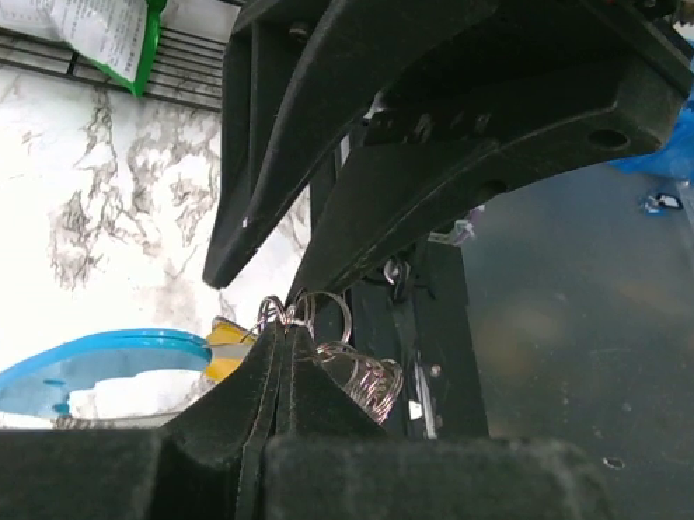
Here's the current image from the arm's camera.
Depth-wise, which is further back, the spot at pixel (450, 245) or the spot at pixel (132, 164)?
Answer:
The spot at pixel (450, 245)
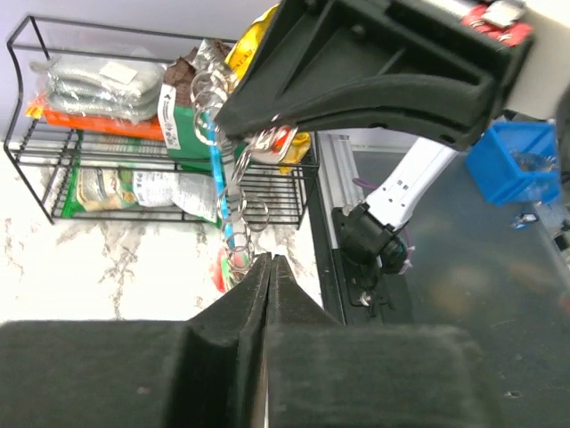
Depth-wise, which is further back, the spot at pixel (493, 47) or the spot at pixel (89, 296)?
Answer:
The spot at pixel (89, 296)
